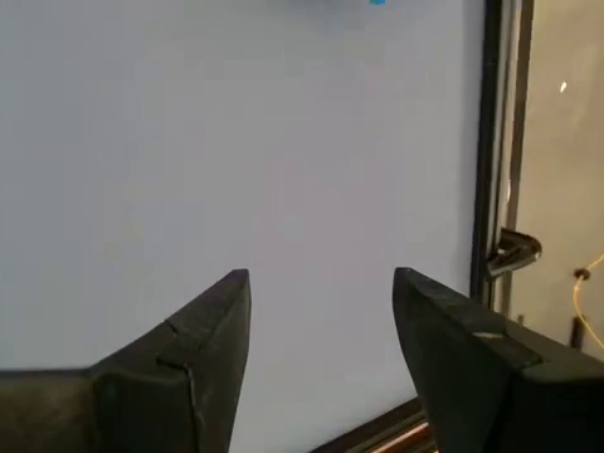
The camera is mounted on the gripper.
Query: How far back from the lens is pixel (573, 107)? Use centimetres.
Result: 186.6 centimetres
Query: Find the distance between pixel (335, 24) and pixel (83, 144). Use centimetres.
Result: 19.6 centimetres
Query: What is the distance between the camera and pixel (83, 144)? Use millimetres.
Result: 243 millimetres
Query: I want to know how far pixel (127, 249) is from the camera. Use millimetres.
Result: 272 millimetres
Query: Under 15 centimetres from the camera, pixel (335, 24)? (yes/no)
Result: no
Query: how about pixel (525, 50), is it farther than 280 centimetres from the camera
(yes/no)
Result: no
